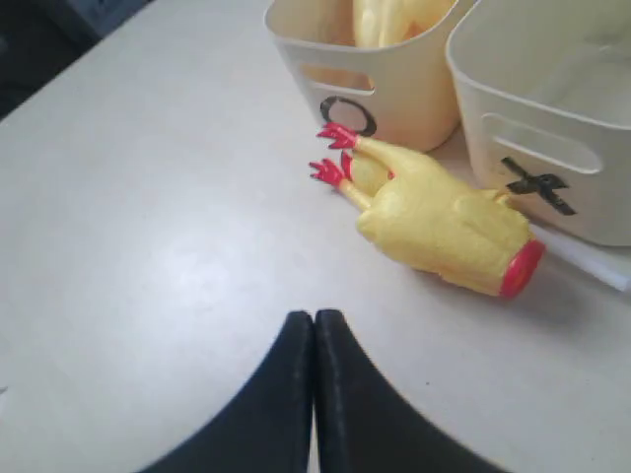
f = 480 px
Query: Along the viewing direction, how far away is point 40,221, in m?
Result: around 0.617m
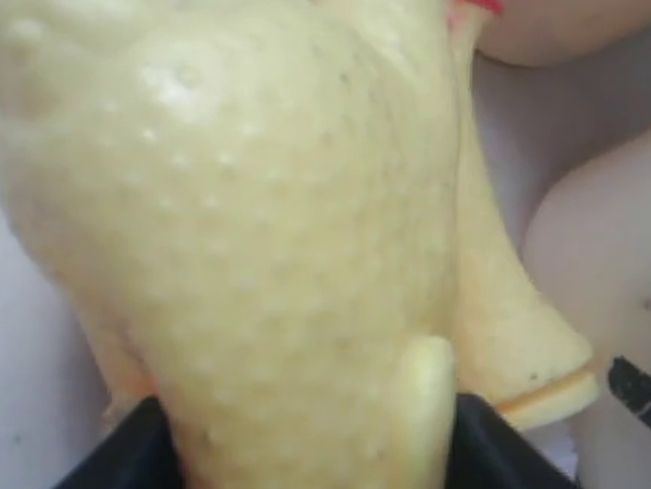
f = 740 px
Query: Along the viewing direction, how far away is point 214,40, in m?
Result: around 0.093m
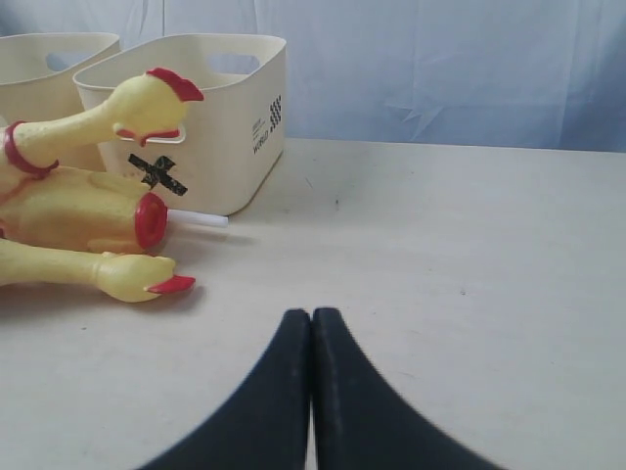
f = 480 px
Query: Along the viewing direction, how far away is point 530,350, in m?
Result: around 0.355m
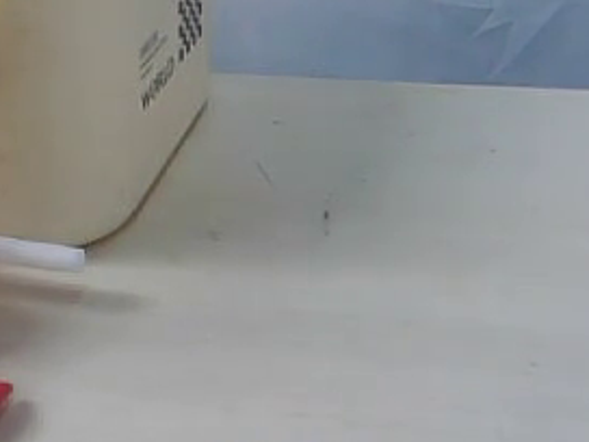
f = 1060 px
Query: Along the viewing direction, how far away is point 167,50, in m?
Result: around 0.538m
